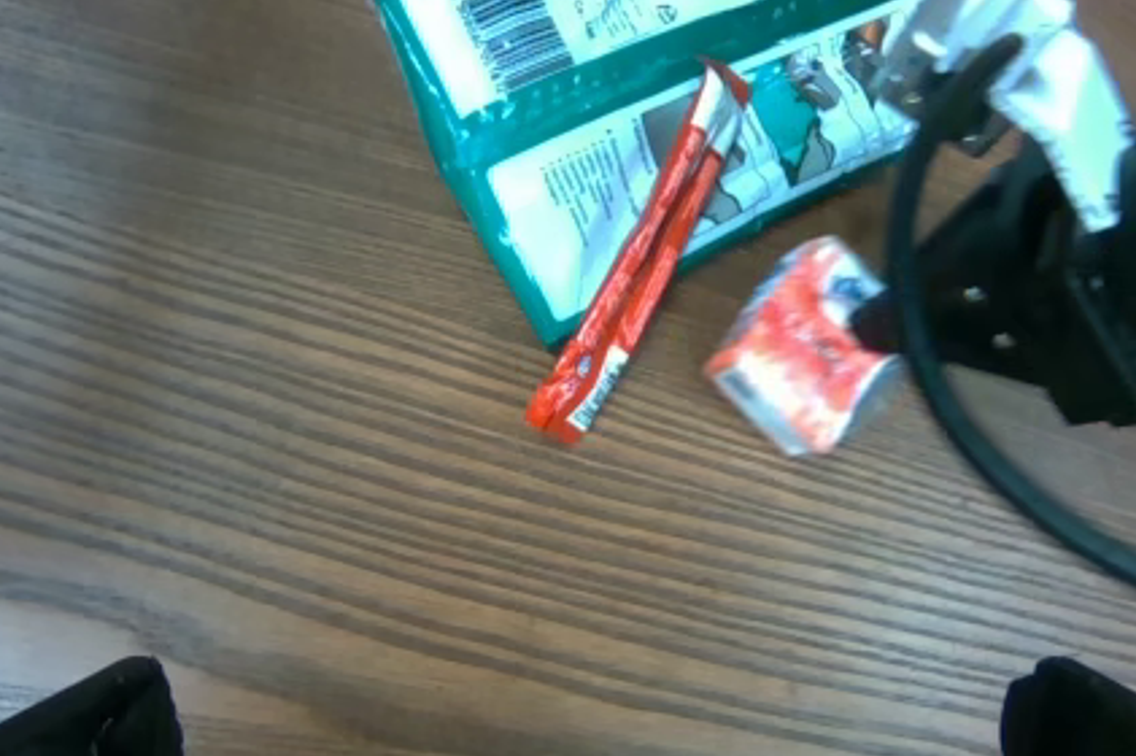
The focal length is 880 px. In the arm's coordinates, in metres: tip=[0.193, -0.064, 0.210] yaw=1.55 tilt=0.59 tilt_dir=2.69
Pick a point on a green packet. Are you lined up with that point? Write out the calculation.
Green packet: pixel (551, 39)
Where the gripper would land: (428, 533)
Gap right in the picture ≈ 0.038 m
Gap up in the picture ≈ 0.178 m
Picture right, in the arm's axes = (cos(yaw), sin(yaw)) = (cos(1.55), sin(1.55)) = (0.021, 1.000)
Picture up, in the arm's axes = (-sin(yaw), cos(yaw)) = (-1.000, 0.021)
Move = gap right × picture right + gap up × picture up = 0.038 × (0.021, 1.000) + 0.178 × (-1.000, 0.021) = (-0.177, 0.042) m
Target = tip + move = (0.193, -0.064) + (-0.177, 0.042) = (0.016, -0.022) m
Distance to move = √((-0.177)² + 0.042²) = 0.182 m
Lined up (within 0.02 m)? 0.182 ≥ 0.02, so no
